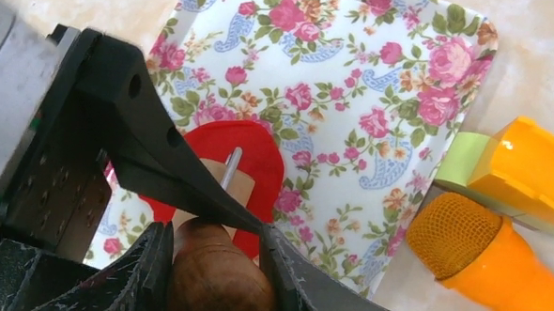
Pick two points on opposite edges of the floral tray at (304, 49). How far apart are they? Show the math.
Real size ~ 21.9 cm
Edge pixels: (165, 25), (438, 163)
Apparent size = sqrt((438 - 165)**2 + (163 - 25)**2) = 306 px
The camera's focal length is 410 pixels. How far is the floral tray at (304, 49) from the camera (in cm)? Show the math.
Depth = focal length * real size / apparent size = 410 * 21.9 / 306 = 29.3 cm
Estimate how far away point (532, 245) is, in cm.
23.4
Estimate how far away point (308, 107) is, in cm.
28.3
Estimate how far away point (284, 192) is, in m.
0.28
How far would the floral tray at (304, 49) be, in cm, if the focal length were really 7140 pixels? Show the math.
Depth = focal length * real size / apparent size = 7140 * 21.9 / 306 = 511.0 cm
